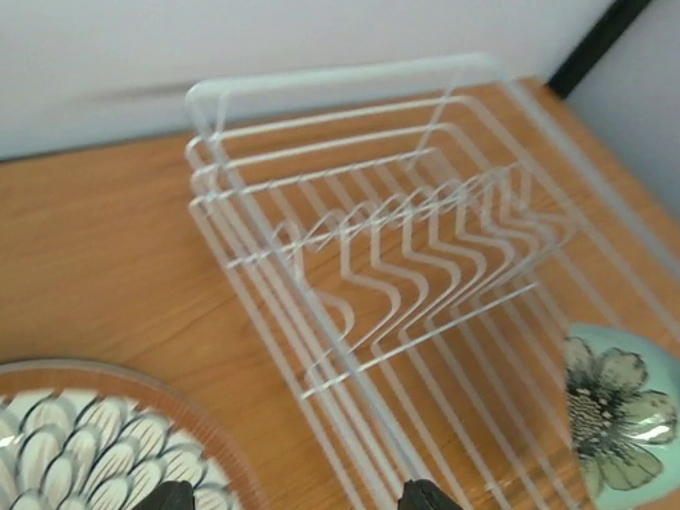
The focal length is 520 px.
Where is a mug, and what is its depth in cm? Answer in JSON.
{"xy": [636, 399], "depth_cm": 28.0}
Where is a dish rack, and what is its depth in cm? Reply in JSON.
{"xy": [412, 236], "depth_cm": 48.7}
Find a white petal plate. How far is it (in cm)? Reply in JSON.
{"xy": [15, 463], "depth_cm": 25.5}
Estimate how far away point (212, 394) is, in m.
0.351
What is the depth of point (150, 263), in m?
0.388
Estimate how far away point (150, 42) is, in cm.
38.9
